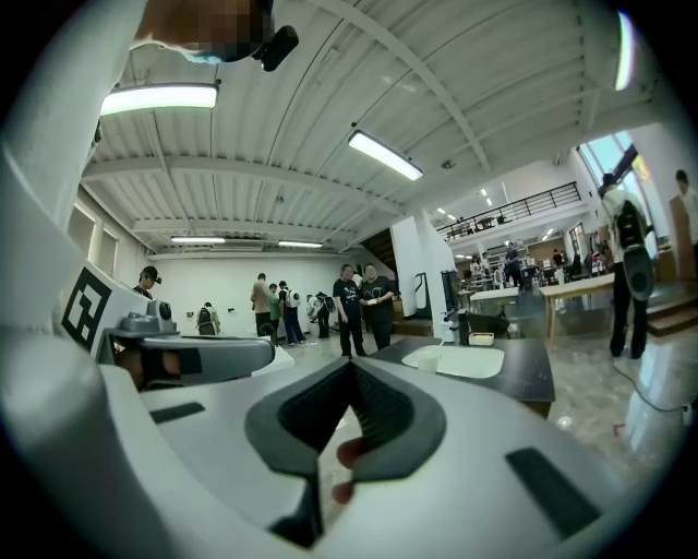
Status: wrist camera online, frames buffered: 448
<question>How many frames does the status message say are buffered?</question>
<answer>The status message says 448 frames are buffered.</answer>
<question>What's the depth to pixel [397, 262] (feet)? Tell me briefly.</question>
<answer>Close to 11.5 feet.</answer>
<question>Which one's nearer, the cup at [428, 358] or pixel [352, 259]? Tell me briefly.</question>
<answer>Should be the cup at [428, 358].</answer>
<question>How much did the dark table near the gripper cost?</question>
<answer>The photo can't show what the table cost.</answer>
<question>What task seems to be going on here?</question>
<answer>Someone seems to be trying out or demonstrating a gripper device while other people stand around the room.</answer>
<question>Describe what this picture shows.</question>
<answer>A fisheye view past a dark gripper shows a large white-walled room with long ceiling lights, several people standing around, tables, and an upper level with a railing.</answer>
